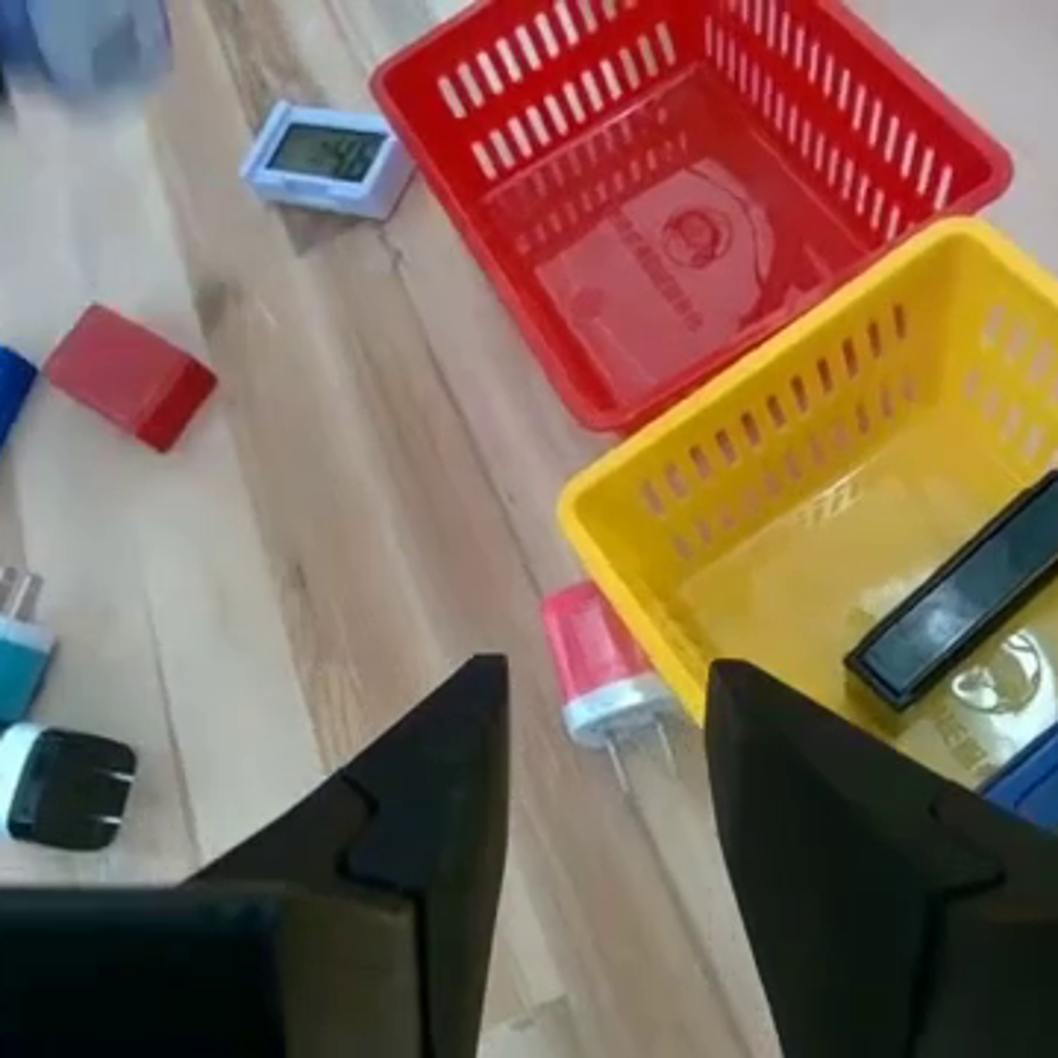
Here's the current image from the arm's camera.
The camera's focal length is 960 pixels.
Question: Using column numbers that increase to the right, is the column of the red block at <119, 365> the smaller number compared with the black bar at <1038, 533>?
Answer: yes

Question: With pixel x growing to the right, is the x of the black bar at <1038, 533> minus the x of the red block at <119, 365> positive or negative?
Answer: positive

Question: If the two objects were actually the same size, which would look smaller in the image, the red block at <119, 365> or the black bar at <1038, 533>?
Answer: the red block

Question: If I tell someone to run a cable straight from the camera to one object, which needs less cable, the red block at <119, 365> or the black bar at <1038, 533>?
Answer: the black bar

